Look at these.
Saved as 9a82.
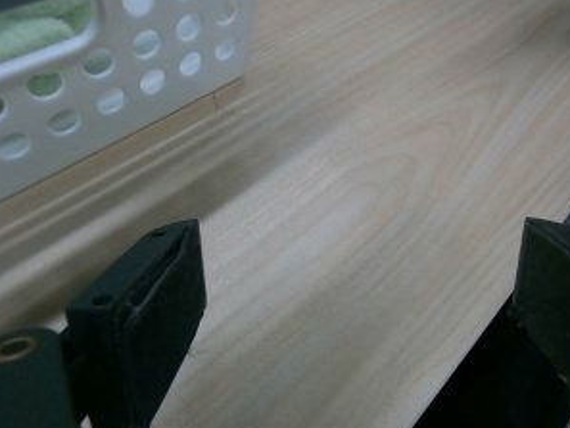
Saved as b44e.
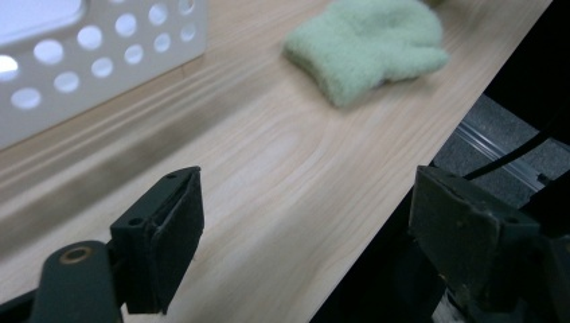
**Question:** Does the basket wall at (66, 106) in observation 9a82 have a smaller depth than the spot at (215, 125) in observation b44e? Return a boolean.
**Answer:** True

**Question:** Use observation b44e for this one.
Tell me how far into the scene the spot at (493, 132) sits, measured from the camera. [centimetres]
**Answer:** 129.0 centimeters

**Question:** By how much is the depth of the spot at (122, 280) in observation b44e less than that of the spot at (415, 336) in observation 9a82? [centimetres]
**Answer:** 7.0 centimeters

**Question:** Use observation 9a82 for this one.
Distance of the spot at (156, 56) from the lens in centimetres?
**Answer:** 13.4 centimeters

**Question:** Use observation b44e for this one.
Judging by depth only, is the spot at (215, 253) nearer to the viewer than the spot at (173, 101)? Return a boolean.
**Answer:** True

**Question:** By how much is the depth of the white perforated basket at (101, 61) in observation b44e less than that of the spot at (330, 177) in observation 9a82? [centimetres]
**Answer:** 3.8 centimeters

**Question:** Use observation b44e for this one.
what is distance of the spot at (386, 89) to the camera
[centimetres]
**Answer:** 19.1 centimeters

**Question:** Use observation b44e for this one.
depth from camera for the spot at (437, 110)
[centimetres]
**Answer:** 19.1 centimeters

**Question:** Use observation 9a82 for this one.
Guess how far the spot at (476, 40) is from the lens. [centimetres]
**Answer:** 21.6 centimeters

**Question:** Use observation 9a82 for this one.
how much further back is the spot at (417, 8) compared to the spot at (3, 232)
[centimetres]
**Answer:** 8.6 centimeters

